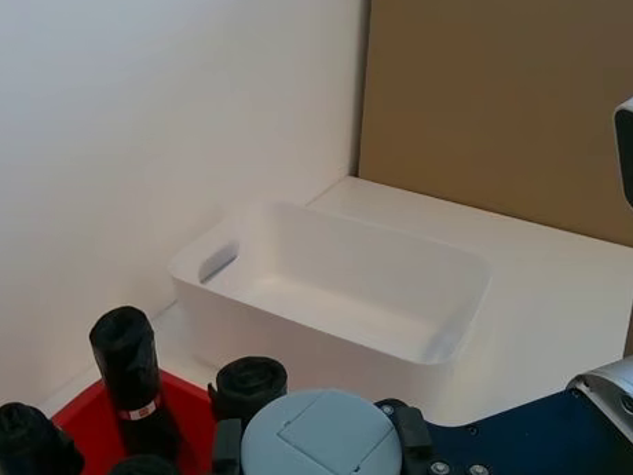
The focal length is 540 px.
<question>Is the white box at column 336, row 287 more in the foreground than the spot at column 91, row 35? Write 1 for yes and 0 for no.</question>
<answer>0</answer>
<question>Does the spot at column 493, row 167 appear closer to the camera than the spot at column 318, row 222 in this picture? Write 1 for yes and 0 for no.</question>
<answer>0</answer>
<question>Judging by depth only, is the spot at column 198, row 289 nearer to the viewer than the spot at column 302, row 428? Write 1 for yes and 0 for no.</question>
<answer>0</answer>
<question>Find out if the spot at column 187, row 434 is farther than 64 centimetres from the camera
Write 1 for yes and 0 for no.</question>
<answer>0</answer>
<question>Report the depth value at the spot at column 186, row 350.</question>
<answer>Relative to the camera, the spot at column 186, row 350 sits at a depth of 61.2 centimetres.</answer>
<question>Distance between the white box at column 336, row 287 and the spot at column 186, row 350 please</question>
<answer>Taking depth into account, the white box at column 336, row 287 and the spot at column 186, row 350 are 19.8 centimetres apart.</answer>
